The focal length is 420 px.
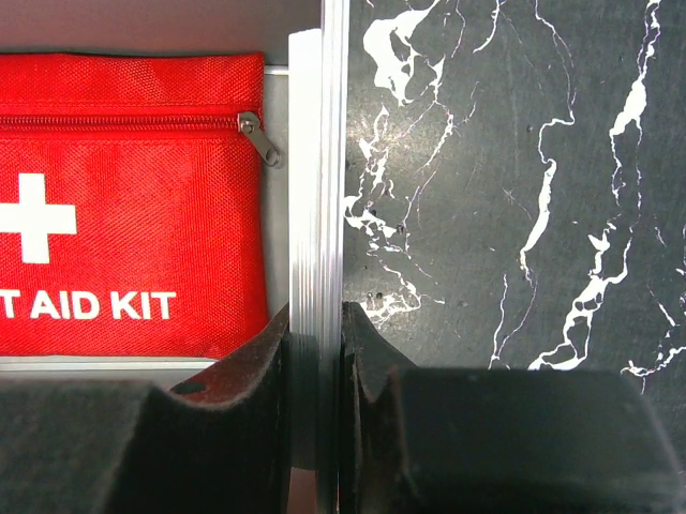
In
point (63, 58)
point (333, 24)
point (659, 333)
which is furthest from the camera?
point (659, 333)

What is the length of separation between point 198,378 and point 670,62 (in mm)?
259

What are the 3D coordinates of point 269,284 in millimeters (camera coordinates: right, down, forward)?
(-36, 11, 204)

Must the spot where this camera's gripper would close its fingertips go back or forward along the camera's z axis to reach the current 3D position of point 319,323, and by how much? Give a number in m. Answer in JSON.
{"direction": "back", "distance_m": 0.040}

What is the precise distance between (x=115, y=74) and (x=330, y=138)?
128 millimetres

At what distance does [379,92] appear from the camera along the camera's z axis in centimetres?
20.3

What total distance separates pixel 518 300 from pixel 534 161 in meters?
0.075

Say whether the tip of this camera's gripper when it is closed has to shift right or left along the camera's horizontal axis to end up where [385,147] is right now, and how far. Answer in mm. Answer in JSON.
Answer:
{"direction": "right", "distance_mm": 29}

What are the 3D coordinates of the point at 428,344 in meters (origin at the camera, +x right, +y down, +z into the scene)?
(0.047, 0.046, 0.234)

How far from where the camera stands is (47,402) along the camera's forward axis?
32 millimetres

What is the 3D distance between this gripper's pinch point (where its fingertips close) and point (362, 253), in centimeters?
7.6

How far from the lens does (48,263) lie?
0.604ft

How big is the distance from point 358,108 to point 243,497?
0.590ft

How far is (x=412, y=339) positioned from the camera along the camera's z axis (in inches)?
9.14

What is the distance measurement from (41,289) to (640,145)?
29.9 cm

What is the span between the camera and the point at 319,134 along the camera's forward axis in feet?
0.332

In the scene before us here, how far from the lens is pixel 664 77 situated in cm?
20.9

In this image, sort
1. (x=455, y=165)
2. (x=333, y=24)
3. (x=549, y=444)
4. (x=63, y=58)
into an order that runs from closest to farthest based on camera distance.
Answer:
(x=549, y=444)
(x=333, y=24)
(x=63, y=58)
(x=455, y=165)

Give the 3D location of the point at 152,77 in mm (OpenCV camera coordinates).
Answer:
(-80, -77, 176)

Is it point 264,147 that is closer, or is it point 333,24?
point 333,24

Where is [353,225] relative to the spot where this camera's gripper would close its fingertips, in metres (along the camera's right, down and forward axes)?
(0.013, -0.035, 0.067)

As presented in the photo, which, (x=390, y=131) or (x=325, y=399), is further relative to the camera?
(x=390, y=131)

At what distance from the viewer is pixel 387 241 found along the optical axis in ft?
0.720

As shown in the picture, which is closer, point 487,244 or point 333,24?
point 333,24

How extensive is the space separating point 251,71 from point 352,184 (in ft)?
0.228

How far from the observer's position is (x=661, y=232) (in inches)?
8.94

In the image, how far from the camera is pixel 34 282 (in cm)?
18.5
